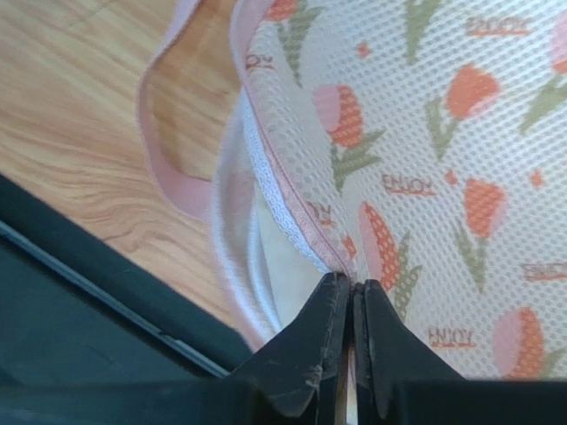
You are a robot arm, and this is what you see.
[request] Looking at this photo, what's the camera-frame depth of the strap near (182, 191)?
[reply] 272 mm
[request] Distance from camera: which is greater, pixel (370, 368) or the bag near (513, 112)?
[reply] the bag near (513, 112)
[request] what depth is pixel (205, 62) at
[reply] 266 mm
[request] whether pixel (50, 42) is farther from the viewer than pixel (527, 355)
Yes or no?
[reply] yes
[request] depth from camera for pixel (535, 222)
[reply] 218 mm
